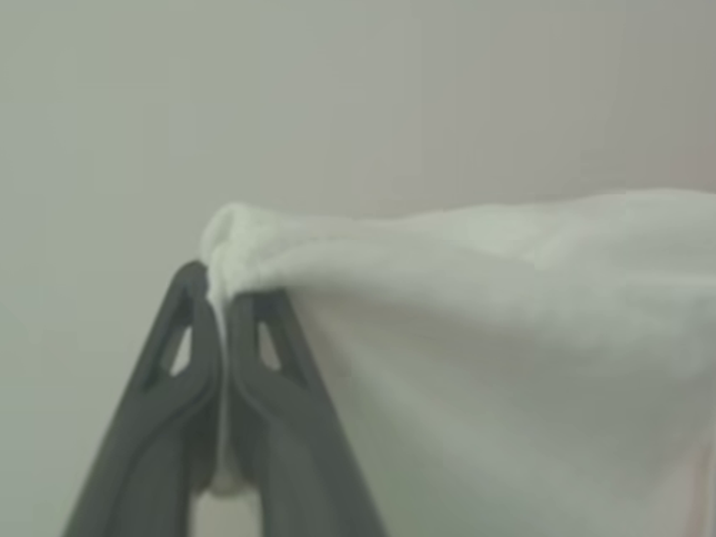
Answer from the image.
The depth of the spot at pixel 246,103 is 0.30 m.
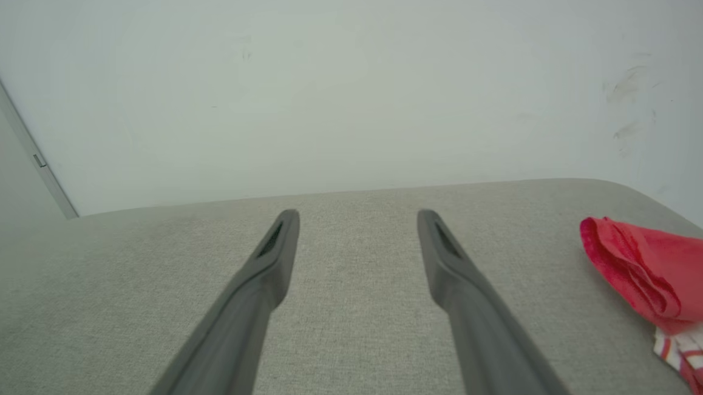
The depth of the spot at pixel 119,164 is 0.77 m.
